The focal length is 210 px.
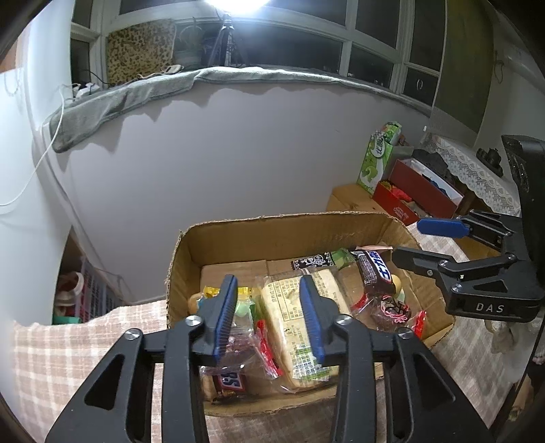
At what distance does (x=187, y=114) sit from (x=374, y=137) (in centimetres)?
68.1

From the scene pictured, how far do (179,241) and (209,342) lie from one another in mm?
134

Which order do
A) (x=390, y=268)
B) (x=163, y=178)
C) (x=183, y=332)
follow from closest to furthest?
1. (x=183, y=332)
2. (x=390, y=268)
3. (x=163, y=178)

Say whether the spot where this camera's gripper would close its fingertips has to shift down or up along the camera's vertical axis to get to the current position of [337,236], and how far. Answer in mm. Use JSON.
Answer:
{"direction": "up", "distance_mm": 23}

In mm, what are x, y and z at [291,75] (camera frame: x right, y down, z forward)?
(61, -404, 454)

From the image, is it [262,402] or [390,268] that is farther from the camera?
[390,268]

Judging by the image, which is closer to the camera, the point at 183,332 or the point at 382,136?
the point at 183,332

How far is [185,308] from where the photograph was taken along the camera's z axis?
16.9cm

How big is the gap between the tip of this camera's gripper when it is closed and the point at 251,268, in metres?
0.111

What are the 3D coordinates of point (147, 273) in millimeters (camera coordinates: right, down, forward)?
(-465, 179, 699)

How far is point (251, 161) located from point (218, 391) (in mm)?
569

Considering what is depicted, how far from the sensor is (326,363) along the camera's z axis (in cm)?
6.3

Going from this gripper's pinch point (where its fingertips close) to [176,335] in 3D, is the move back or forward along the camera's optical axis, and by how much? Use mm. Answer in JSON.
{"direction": "back", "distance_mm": 64}

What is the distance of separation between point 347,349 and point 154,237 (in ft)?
2.243

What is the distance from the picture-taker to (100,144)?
1.196 feet

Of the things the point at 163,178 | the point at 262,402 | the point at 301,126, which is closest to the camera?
the point at 262,402

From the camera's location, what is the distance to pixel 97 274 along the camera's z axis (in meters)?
0.577

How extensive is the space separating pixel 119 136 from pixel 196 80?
0.743 feet

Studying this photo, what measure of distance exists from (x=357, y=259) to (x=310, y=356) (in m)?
0.140

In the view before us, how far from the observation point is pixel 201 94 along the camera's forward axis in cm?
41.0

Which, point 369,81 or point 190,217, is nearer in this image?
point 190,217

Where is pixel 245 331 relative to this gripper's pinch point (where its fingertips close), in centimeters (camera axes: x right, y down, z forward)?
(-1.8, 4.8, 2.2)

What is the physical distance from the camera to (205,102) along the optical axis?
42.8 cm

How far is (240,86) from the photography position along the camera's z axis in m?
0.433

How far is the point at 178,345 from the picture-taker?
2.43 inches

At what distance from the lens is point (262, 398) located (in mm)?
126

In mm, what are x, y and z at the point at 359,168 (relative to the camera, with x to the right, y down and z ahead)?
(390, -252, 817)
